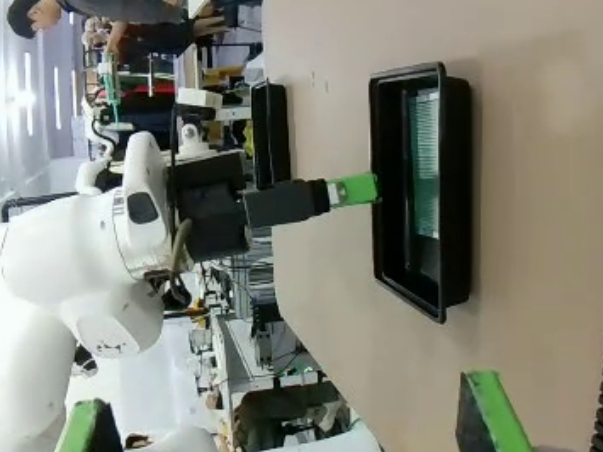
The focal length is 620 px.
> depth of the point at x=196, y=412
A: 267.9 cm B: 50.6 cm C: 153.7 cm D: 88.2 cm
A
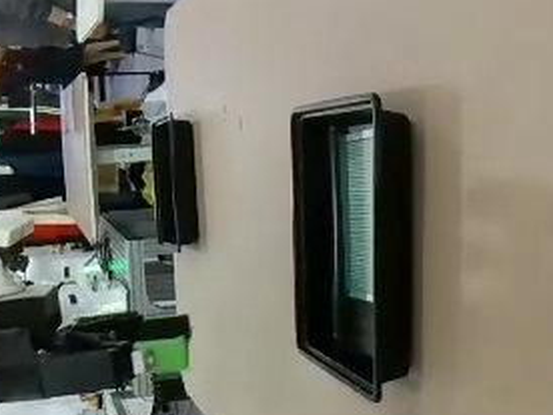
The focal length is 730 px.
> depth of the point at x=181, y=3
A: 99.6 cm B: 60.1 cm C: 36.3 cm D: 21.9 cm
A
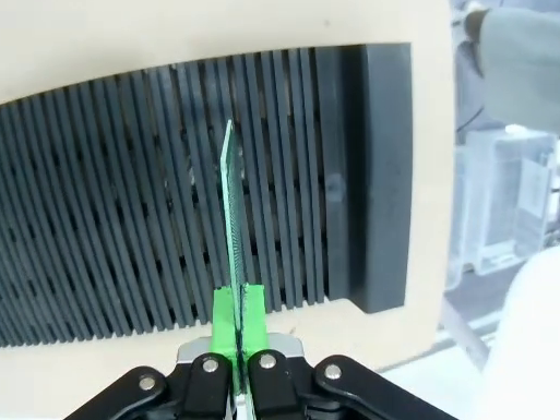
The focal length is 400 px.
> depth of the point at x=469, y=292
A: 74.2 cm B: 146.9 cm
B
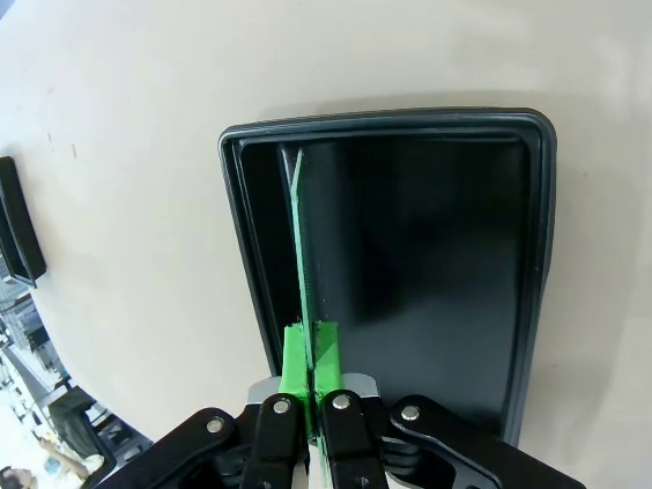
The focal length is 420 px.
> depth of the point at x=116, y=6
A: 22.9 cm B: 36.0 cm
A
